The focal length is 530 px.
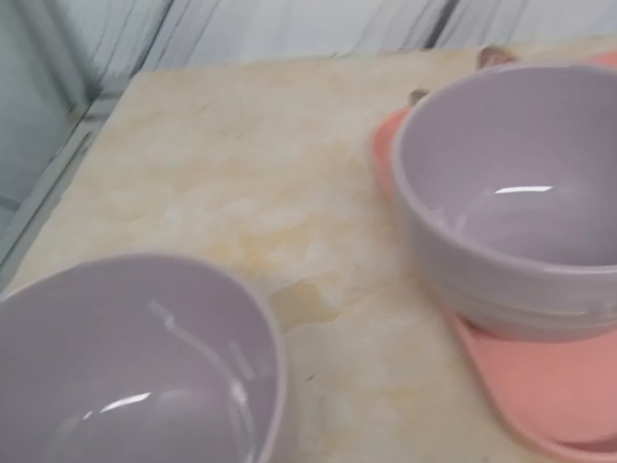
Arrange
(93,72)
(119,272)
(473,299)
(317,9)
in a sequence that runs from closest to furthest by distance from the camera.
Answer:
(473,299) < (119,272) < (317,9) < (93,72)

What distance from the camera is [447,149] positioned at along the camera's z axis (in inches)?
8.30

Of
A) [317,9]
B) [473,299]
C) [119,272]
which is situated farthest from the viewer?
[317,9]

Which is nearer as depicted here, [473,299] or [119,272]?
[473,299]

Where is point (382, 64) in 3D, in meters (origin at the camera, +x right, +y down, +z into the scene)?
(0.054, -0.105, 0.388)

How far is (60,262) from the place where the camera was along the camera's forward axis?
0.947ft

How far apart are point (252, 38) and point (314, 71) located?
4.7 cm

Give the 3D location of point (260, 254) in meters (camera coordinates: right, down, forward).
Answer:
(-0.022, 0.012, 0.263)

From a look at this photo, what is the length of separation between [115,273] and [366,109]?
0.211 meters

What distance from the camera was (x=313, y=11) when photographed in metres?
0.389

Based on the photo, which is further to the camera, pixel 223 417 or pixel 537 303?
pixel 223 417

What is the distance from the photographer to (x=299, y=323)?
22.6 centimetres

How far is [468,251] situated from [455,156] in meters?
0.070

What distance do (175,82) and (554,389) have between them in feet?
1.113

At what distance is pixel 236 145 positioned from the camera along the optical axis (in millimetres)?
343

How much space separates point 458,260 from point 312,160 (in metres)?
0.170

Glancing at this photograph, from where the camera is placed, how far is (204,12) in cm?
39.6

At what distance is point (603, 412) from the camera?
0.168 meters

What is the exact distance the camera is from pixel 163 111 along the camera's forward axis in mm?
391

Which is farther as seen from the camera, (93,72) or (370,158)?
(93,72)

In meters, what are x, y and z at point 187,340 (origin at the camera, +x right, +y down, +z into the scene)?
(-0.044, 0.039, 0.197)

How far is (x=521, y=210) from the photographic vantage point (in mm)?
222

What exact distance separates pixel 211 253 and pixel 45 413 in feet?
0.353
